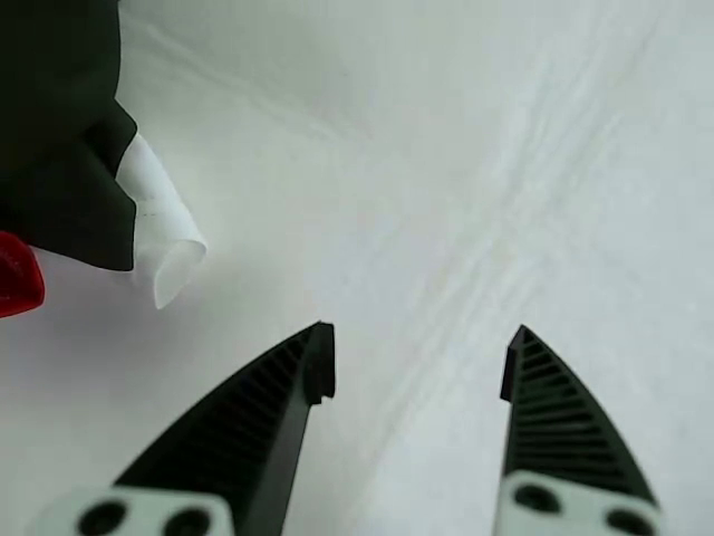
Question: Of the spot at pixel (514, 352) and the black cloth at (56, 124), which has the smaller depth?
Answer: The spot at pixel (514, 352)

Question: Measure the black cloth at (56, 124) to the spot at pixel (573, 180), straight line. I need it in inches.
Answer: 7.3 in

Question: Tell me the distance between the camera and the red something at (17, 274). I need it in inches.
Answer: 7.5 in

Question: If you measured straight from the red something at (17, 274) to the spot at pixel (243, 197) with a ruler, what would you get, in inches?
Answer: 3.5 in

Question: From the camera, how far is the spot at pixel (243, 197), in inches?
Answer: 8.1 in

Question: depth from camera for the spot at pixel (16, 441)
I need it in inches.
Answer: 9.2 in

Question: Which sits further from the lens, the spot at pixel (186, 341) or the spot at pixel (92, 236)?
Answer: The spot at pixel (186, 341)

